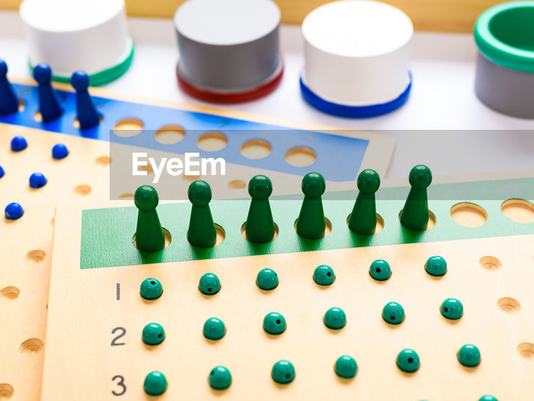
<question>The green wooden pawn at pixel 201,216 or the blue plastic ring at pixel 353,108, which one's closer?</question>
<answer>green wooden pawn</answer>
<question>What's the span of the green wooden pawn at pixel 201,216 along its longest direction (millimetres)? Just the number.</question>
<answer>25</answer>
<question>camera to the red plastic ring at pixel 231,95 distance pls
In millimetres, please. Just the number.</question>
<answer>547</answer>
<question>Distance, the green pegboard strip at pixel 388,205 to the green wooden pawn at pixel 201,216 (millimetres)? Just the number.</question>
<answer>73</answer>
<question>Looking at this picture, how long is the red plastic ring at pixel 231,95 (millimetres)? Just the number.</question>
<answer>43</answer>
